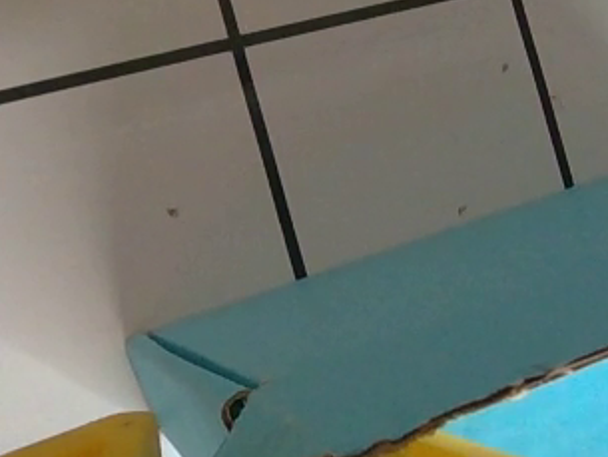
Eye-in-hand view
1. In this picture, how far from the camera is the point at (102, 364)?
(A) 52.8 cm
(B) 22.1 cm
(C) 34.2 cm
B
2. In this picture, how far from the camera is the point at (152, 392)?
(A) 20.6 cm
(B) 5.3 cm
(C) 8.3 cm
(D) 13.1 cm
A
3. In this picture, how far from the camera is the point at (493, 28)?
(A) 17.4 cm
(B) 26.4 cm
B
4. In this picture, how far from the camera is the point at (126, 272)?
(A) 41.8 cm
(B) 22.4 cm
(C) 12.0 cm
B
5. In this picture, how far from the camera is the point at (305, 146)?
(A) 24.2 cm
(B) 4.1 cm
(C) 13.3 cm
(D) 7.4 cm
A
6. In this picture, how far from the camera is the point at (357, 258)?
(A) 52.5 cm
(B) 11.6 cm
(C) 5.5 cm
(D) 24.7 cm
D
